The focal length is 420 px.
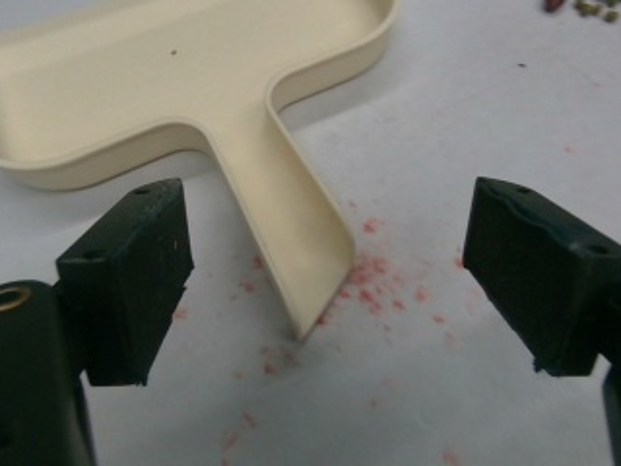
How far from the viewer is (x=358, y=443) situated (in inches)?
4.65

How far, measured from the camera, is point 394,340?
5.13 inches

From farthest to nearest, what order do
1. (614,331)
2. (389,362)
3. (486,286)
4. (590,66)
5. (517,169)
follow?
(590,66), (517,169), (389,362), (486,286), (614,331)

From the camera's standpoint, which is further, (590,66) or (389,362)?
(590,66)

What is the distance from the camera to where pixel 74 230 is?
0.492 ft

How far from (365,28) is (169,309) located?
158 millimetres

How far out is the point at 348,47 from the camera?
0.530 feet

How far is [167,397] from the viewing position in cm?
12.4

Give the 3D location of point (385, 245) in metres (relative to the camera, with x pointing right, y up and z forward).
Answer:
(0.025, -0.004, 0.144)

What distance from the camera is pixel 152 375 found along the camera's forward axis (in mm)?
127

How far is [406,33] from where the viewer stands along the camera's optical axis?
18.7cm

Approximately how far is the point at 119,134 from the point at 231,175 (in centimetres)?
4.1

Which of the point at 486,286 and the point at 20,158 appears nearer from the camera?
the point at 486,286

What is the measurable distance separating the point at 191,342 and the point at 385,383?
0.199 feet

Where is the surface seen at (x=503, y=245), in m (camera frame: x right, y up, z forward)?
(0.043, -0.003, 0.093)

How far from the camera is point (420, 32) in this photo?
0.617 feet

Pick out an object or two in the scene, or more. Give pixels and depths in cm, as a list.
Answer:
- dustpan (185, 92): 17.4 cm

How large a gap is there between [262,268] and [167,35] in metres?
0.124
